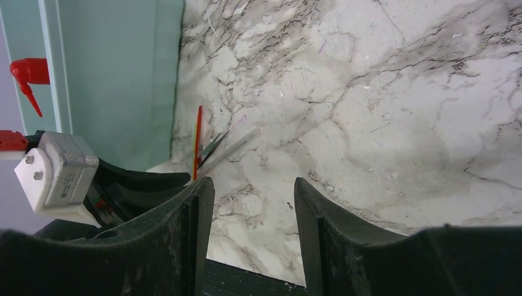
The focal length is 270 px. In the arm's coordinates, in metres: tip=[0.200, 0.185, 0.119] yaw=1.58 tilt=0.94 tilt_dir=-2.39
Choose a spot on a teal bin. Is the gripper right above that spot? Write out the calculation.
Teal bin: at (108, 41)
Spot straight below the gripper: (342, 149)
Offset right in the picture ≈ -0.201 m
Offset up in the picture ≈ 0.097 m
Picture right, in the arm's axes = (cos(yaw), sin(yaw)) = (cos(1.58), sin(1.58)) = (-0.009, 1.000)
Picture up, in the arm's axes = (-sin(yaw), cos(yaw)) = (-1.000, -0.009)
Move = offset right × picture right + offset up × picture up = -0.201 × (-0.009, 1.000) + 0.097 × (-1.000, -0.009) = (-0.095, -0.202) m
New position = tip + move = (0.200, 0.185) + (-0.095, -0.202) = (0.105, -0.017) m
Length of the move = √((-0.095)² + (-0.202)²) = 0.223 m
Lined up (within 0.02 m)? 0.223 ≥ 0.02, so no
